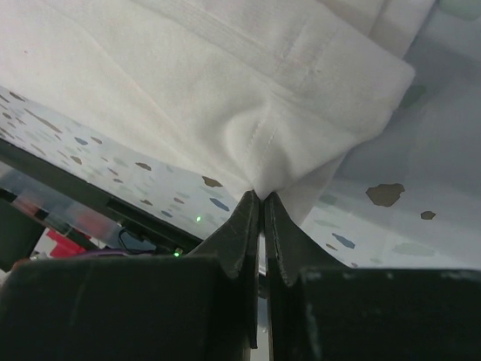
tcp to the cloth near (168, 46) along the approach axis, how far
2.0 centimetres.
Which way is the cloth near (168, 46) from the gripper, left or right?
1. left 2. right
1
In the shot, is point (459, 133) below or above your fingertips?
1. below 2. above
2
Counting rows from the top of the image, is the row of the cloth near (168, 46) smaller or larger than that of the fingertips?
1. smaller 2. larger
1
